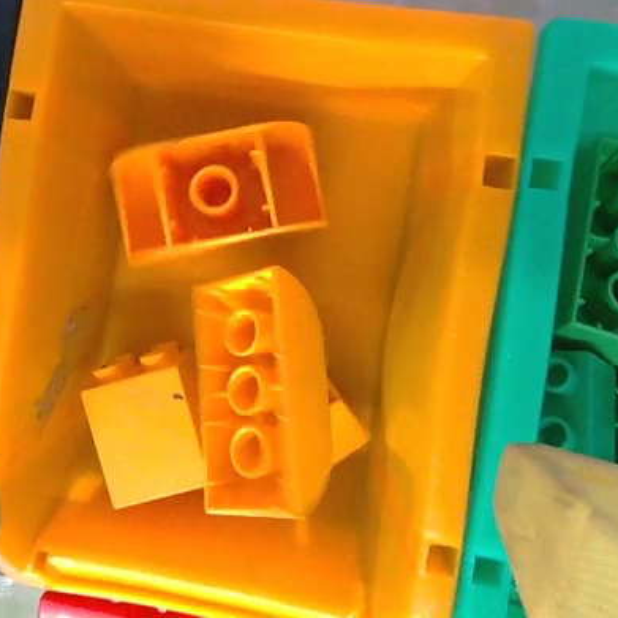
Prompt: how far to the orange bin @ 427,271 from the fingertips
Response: 0.092 m

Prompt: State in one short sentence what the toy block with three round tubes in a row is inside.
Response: It is inside the orange bin.

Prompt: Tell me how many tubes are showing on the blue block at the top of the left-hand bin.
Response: The block is orange, not blue; one tube shows.

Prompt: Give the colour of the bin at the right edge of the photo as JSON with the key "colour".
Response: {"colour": "green"}

